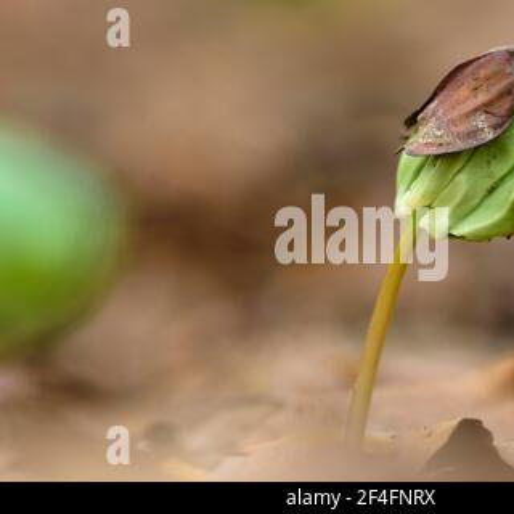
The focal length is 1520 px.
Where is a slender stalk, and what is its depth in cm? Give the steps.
Position in the image: (378, 339)
Endpoints: (349, 445), (415, 217)
Apparent span = √((415 - 349)² + (445 - 217)²) = 237 px
Physical span ≈ 2.6 cm
Distance = focal length × physical span / apparent span = 1520 × 2.6 / 237 = 16.7 cm
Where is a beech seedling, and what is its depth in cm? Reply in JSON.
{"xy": [461, 179], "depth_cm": 15.6}
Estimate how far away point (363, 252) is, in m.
0.18
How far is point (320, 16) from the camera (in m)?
0.18
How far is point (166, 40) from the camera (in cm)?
17.6
